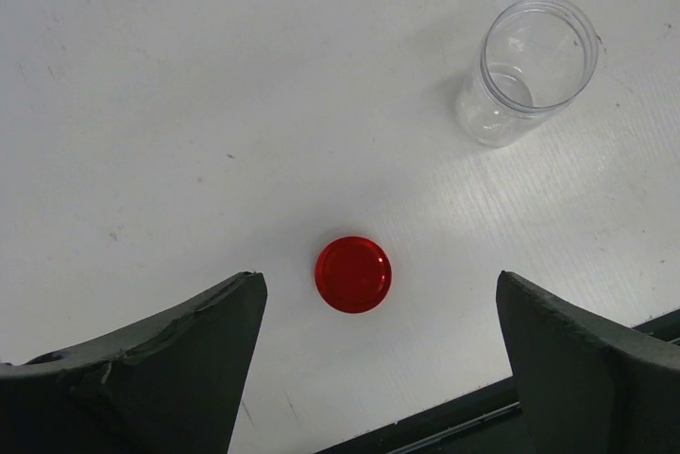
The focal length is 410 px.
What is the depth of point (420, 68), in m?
0.341
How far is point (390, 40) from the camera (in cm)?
34.2
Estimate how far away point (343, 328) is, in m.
0.358
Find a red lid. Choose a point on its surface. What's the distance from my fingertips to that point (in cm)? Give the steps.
Where the fingertips would meet: pixel (378, 281), depth ~ 14.9 cm
Red lid: pixel (352, 265), depth ~ 34.7 cm
Forward = object depth - fingertip depth = 34.7 - 14.9 = 19.8 cm
Right of the fingertips ~ -2.4 cm
Down from the fingertips ~ 1.1 cm
Total distance = sqrt(forward**2 + right**2 + down**2) = sqrt(19.8**2 + (-2.4)**2 + 1.1**2) = 20.0 cm
